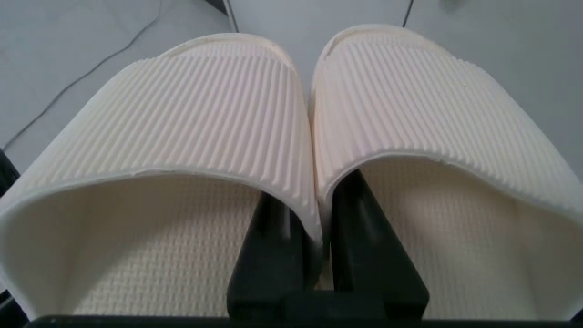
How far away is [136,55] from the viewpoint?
35.90 inches

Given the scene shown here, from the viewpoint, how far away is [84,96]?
90.0 centimetres

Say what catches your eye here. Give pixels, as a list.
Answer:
- white slippers (219,118)

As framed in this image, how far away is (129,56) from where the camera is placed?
917 mm
